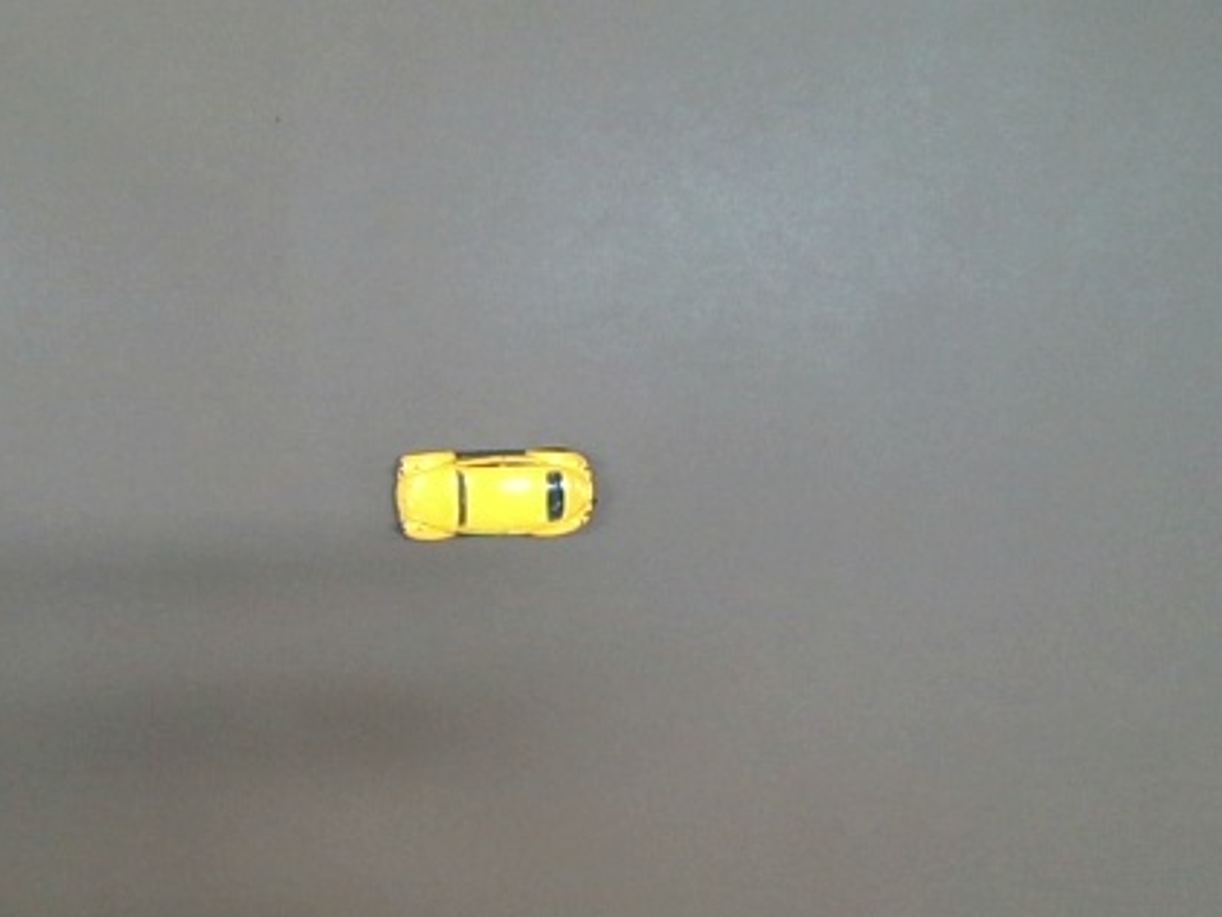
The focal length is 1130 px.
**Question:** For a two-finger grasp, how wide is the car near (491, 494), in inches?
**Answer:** I'd put it at 1.7in.

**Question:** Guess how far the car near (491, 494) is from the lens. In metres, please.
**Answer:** I'd say 0.583m.

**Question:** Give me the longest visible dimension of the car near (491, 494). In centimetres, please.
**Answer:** Around 10.5cm, longest side.

